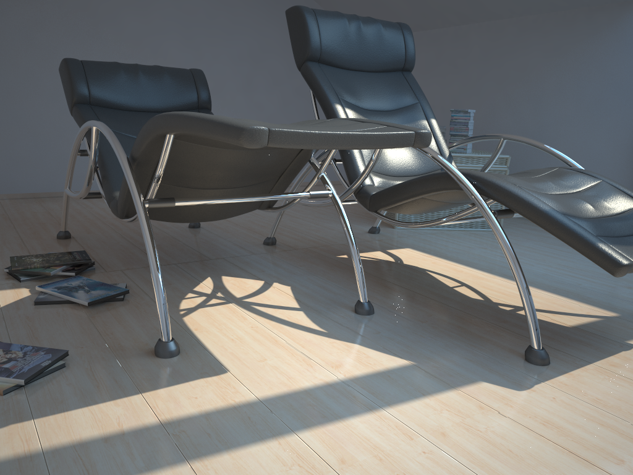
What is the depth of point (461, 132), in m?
3.720
